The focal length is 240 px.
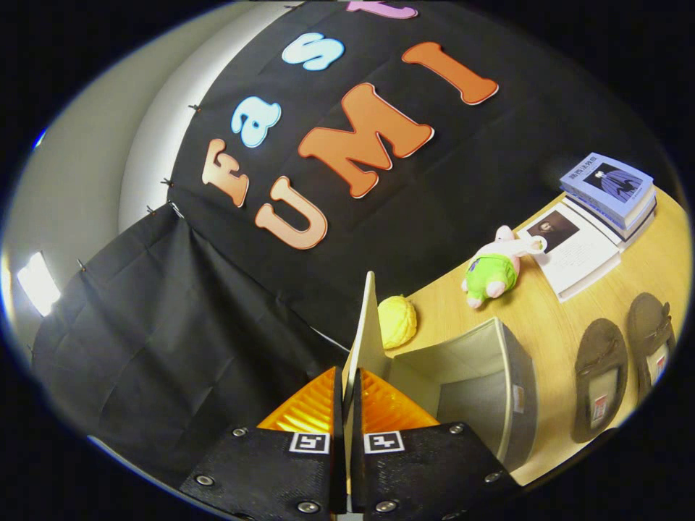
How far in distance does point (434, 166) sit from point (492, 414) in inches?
27.99

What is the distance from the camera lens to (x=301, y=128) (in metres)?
0.66

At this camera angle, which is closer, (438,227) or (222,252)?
(438,227)

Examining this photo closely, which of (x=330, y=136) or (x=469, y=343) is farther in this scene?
(x=330, y=136)

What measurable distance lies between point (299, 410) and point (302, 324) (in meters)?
1.08

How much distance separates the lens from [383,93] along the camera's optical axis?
0.53 meters

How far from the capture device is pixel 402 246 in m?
0.81

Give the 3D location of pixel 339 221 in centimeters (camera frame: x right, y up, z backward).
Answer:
(-2.9, 16.1, -83.3)

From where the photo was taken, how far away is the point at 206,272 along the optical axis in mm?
999

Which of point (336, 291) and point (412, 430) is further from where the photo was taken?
point (336, 291)

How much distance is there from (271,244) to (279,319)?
40.7 centimetres

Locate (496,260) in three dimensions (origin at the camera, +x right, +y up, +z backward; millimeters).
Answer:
(294, 2, -405)

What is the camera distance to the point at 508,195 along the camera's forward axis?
23.17 inches

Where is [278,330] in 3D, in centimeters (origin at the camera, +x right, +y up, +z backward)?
(-32.5, -37.3, -103.4)

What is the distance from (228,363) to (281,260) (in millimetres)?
580

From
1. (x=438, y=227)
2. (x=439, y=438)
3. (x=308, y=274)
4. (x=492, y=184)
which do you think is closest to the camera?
(x=439, y=438)

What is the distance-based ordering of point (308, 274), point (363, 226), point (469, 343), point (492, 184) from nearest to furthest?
point (469, 343), point (492, 184), point (363, 226), point (308, 274)

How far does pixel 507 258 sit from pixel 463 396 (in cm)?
31.2

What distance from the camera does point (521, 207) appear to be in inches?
23.20

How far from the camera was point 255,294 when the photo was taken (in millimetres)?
1058

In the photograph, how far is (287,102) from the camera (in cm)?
61.3

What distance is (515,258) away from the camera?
398 mm

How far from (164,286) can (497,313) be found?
49.52 inches
